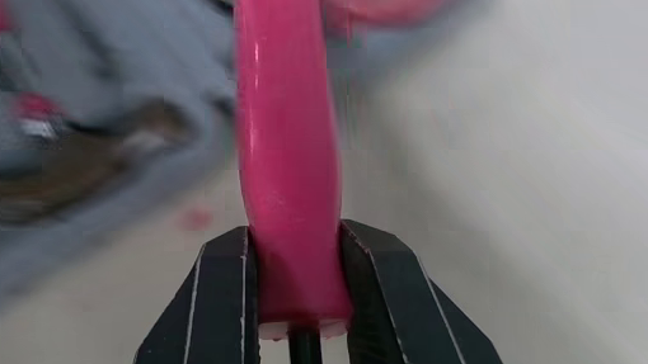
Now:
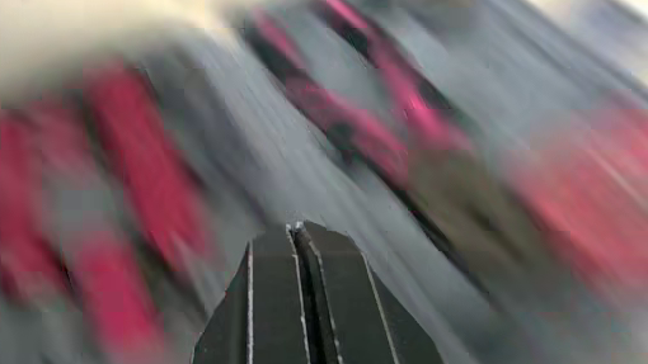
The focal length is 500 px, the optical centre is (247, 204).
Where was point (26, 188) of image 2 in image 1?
out of view
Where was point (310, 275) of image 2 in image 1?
on the gripper
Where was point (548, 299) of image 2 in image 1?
hidden
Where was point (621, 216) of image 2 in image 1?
out of view
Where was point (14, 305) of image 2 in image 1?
out of view
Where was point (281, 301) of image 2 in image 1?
on the gripper
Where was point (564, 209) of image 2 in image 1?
out of view
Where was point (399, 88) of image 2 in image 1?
out of view
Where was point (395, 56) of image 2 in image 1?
out of view
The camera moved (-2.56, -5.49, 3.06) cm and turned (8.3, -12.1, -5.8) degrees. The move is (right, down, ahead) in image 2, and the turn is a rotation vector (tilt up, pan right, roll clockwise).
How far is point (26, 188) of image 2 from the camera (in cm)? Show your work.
Match in image 1: out of view, so can't triangulate
Estimated depth ≈ 19.2 cm
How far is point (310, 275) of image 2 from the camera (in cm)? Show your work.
Match in image 1: it moves with the camera, so can't triangulate
Estimated depth ≈ 7.3 cm
